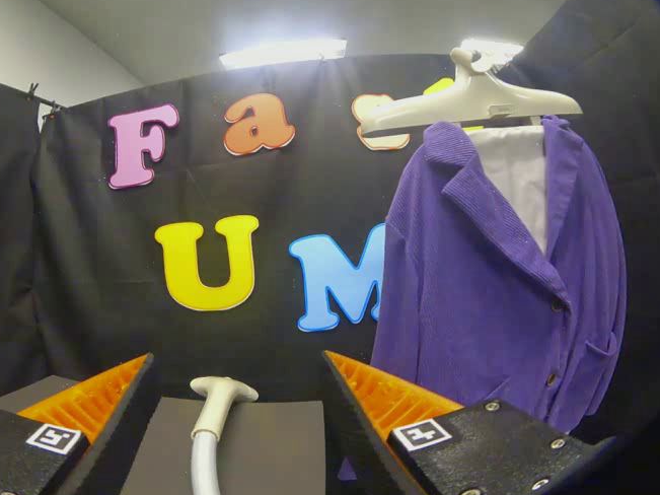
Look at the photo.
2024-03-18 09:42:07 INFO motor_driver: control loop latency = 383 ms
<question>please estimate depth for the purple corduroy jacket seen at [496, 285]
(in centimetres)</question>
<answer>Roughly 36.1 cm.</answer>
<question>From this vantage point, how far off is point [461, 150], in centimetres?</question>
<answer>Roughly 36.7 cm.</answer>
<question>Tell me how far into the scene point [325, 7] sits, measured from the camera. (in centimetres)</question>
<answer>Roughly 191.4 cm.</answer>
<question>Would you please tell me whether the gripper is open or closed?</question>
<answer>It is open.</answer>
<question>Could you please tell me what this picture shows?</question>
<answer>A purple jacket hangs on a white hanger beside large colourful letters on a dark backdrop, with a white hose-like tool and the gripper's orange and black fingers in the foreground.</answer>
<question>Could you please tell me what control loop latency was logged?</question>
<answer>The logged control loop latency was 383 ms.</answer>
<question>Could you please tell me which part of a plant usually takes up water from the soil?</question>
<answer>The roots.</answer>
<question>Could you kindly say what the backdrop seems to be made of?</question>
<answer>The backdrop seems to be made of fabric.</answer>
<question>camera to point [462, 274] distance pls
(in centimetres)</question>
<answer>Roughly 36.3 cm.</answer>
